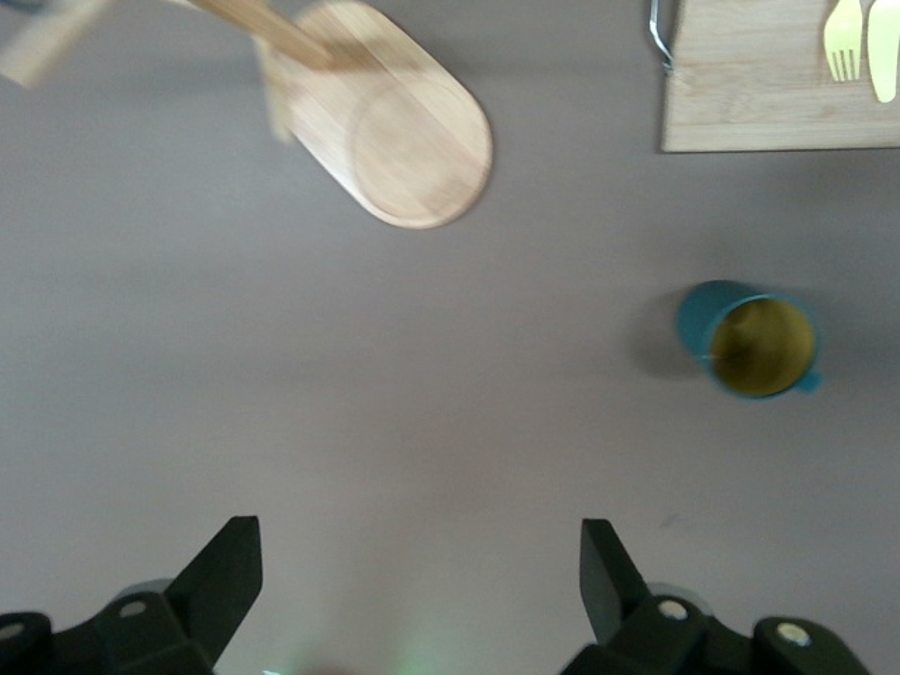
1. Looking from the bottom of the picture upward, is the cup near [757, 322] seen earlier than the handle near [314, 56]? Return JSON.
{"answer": "yes"}
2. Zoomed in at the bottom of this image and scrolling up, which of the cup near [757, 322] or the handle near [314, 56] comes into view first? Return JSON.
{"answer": "the cup"}
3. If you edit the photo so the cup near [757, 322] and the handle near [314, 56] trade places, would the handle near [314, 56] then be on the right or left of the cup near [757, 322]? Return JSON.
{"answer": "right"}
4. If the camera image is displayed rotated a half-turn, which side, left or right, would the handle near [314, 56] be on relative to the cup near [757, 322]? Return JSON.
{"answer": "right"}
